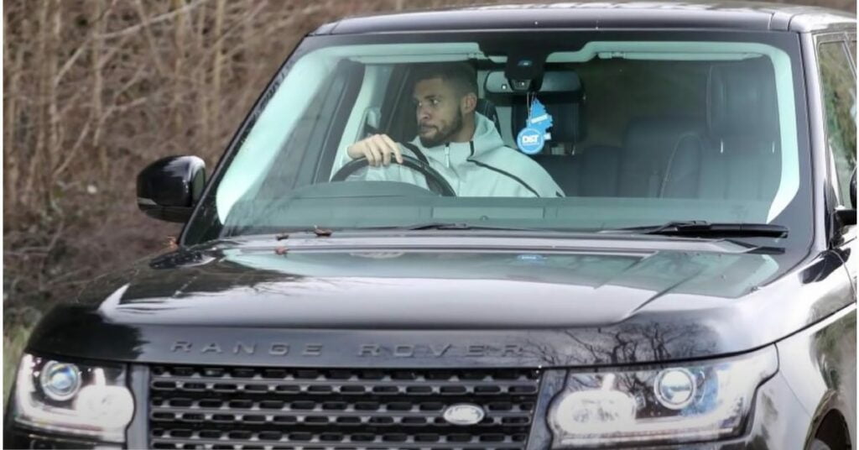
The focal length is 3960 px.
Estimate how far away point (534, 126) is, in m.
11.711
